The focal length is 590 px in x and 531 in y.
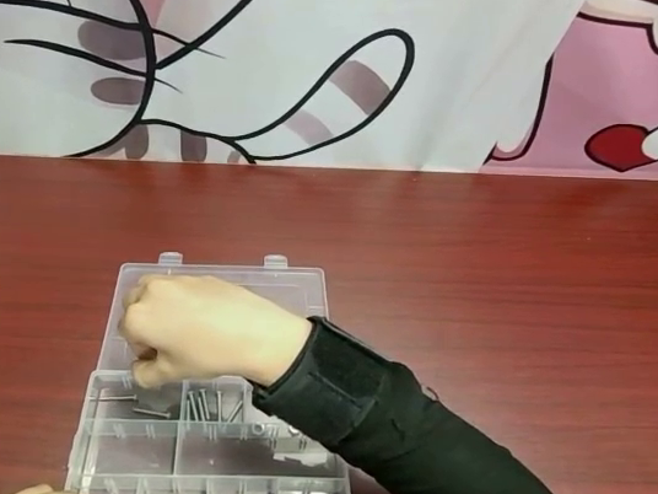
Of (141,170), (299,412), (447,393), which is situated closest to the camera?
(299,412)

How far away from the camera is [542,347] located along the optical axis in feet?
1.845

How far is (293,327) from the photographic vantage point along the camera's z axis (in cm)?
34.0

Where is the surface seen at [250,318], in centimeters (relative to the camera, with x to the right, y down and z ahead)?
(-4.5, 4.5, 33.1)

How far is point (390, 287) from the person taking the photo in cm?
59.1

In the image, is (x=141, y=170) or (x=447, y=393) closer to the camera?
(x=447, y=393)

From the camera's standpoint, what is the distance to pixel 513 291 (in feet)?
1.998

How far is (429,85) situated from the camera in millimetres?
608

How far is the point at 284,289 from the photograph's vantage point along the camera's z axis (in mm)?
560

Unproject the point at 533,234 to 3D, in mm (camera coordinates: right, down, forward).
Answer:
(223, -17, 683)

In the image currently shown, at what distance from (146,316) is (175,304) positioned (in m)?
0.020

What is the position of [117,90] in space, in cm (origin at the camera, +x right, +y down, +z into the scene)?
(-21.8, -18.0, 57.7)

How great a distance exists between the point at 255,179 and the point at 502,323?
12.52 inches

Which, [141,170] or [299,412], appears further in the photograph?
[141,170]

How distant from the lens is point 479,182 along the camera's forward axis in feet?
2.430

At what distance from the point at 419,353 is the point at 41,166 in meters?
0.472

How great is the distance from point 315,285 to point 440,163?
0.817 feet

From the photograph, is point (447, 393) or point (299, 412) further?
point (447, 393)

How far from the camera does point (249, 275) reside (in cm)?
56.8

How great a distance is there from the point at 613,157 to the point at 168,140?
50.9 cm

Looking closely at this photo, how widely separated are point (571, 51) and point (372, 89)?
0.621 ft

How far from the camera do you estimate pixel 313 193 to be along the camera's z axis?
0.689 metres

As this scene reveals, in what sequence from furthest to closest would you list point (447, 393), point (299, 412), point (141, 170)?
1. point (141, 170)
2. point (447, 393)
3. point (299, 412)
